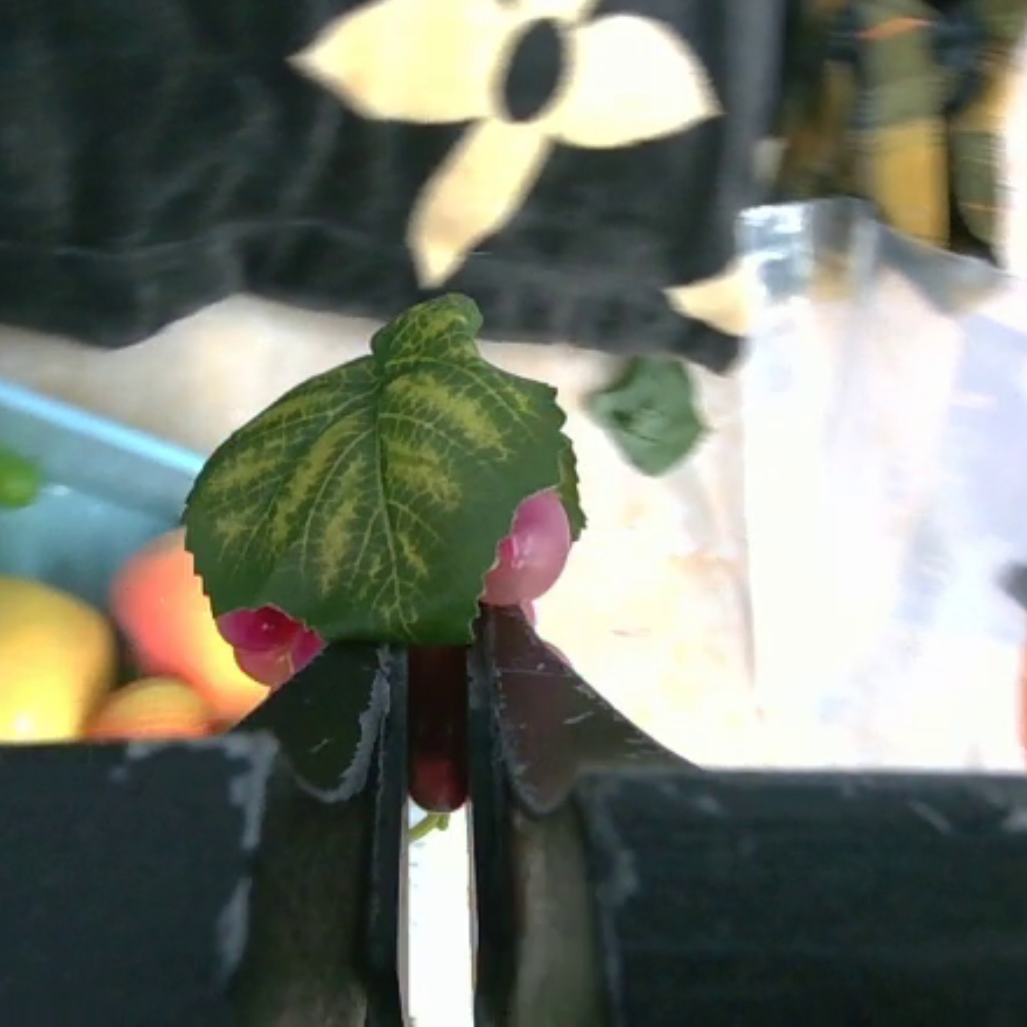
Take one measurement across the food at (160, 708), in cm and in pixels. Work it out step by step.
True size ≈ 3.2 cm
Edge pixels: (99, 708), (206, 708)
Size in the image = 206 - 99 = 107 px
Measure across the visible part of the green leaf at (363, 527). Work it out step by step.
True size ≈ 4.3 cm
Edge pixels: (263, 604), (547, 387)
Size in the image = √((547 - 263)² + (604 - 387)²) = 357 px
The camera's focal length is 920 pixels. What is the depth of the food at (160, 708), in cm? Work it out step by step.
Depth = focal length × true size / size in the image = 920 × 3.2 / 107 = 27.5 cm
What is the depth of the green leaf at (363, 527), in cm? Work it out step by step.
Depth = focal length × true size / size in the image = 920 × 4.3 / 357 = 11.1 cm
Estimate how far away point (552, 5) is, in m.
0.292
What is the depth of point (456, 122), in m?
0.302
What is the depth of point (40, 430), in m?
0.287
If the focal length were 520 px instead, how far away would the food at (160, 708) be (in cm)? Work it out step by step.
Depth = focal length × true size / size in the image = 520 × 3.2 / 107 = 15.6 cm
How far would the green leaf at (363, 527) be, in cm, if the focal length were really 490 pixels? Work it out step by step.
Depth = focal length × true size / size in the image = 490 × 4.3 / 357 = 5.9 cm
